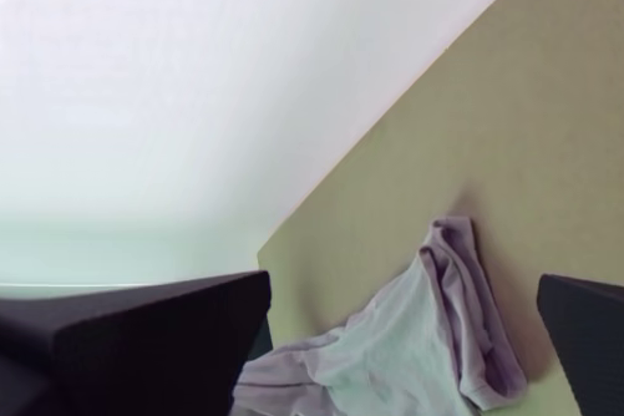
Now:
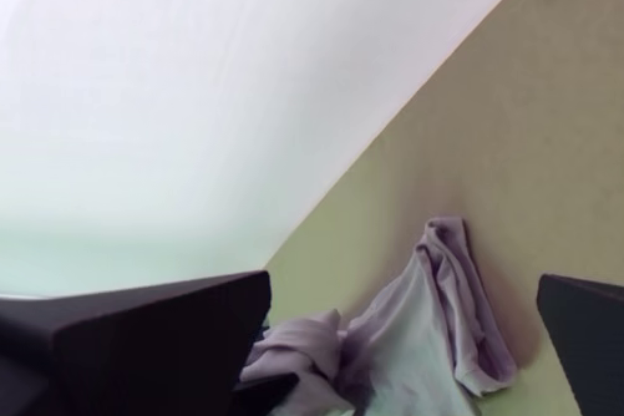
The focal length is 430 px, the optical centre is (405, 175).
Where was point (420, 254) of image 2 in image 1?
[423, 257]
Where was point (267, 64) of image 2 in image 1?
[256, 46]
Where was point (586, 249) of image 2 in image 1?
[608, 261]
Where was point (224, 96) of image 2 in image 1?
[210, 81]
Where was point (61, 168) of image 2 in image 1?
[43, 160]
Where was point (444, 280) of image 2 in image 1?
[449, 286]
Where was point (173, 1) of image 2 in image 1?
out of view
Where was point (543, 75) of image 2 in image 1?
[565, 64]
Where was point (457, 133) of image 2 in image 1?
[465, 124]
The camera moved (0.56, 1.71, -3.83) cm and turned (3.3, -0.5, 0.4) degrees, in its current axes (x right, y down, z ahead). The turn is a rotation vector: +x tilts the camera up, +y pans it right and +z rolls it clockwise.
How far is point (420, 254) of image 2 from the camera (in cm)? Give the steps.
Match in image 1: (423, 257)
Lens distortion: small
Corrected for the turn = (423, 257) rotated by (-3.3, 0.5, -0.4) degrees = (428, 283)
Disparity in y = 283 − 254 = 29 px
Pixels from centre = 283 − 175 = 108 px
Depth = (focal length × move down − pixels from centre × move ahead) ÷ disparity = (430 × 1.71 − 108 × (-3.83)) ÷ 29 = (735.3 − (-413.64)) ÷ 29 = 1148.94 ÷ 29 = 39.6 cm
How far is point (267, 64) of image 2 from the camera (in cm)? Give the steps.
Match in image 1: (256, 46)
Lens distortion: too large to triangulate
Depth by eye ≈ 43.6 cm
